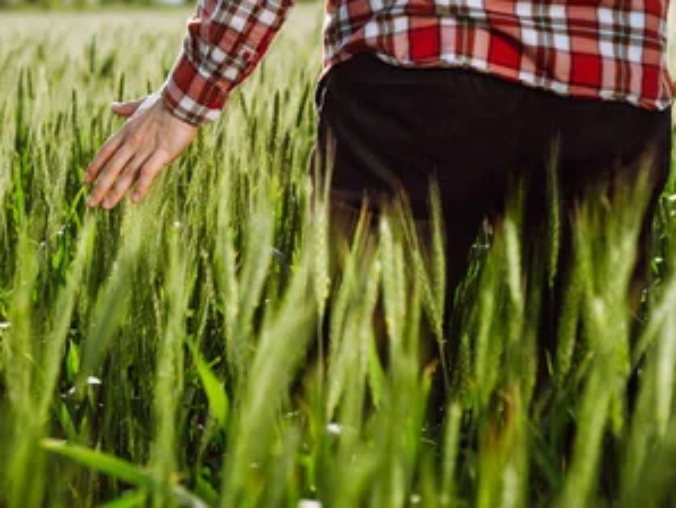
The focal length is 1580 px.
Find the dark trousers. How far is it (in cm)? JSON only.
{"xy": [477, 150], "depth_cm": 165.0}
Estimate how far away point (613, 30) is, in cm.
165.7
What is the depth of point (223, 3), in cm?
175.9
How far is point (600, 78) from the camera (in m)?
1.65
